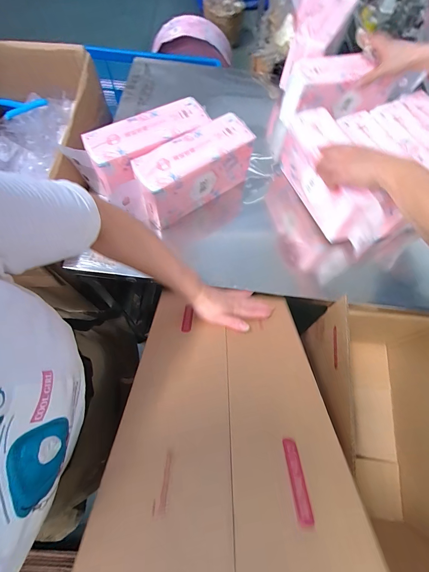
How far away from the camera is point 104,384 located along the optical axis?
1.821 feet

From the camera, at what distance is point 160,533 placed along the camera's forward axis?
25.2 centimetres

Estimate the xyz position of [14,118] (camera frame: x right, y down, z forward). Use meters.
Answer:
(-0.506, -0.423, 0.706)

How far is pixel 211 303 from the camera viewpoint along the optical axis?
0.474 meters

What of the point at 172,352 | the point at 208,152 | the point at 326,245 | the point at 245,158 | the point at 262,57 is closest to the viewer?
the point at 172,352

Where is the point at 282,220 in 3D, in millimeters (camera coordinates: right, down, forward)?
(183, -178, 759)

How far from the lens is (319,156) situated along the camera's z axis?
549 millimetres

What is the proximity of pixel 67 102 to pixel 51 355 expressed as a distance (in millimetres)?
764

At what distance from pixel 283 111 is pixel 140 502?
923mm

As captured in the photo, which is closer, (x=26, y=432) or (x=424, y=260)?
(x=26, y=432)

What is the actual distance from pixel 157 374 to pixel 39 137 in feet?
2.311

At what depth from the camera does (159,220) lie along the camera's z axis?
23.39 inches

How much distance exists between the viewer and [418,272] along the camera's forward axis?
92.8 cm

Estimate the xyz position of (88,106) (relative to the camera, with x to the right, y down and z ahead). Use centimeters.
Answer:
(-33.1, -47.4, 73.8)

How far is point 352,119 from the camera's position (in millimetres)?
619

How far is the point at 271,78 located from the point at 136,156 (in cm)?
60.6

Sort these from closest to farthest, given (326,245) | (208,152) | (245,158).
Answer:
(208,152) < (245,158) < (326,245)

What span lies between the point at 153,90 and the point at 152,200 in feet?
1.379

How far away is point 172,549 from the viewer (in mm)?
242

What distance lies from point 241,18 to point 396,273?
237.0cm

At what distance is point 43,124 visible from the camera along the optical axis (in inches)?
28.67

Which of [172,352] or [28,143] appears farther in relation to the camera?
[28,143]

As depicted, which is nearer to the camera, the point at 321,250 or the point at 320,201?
the point at 320,201
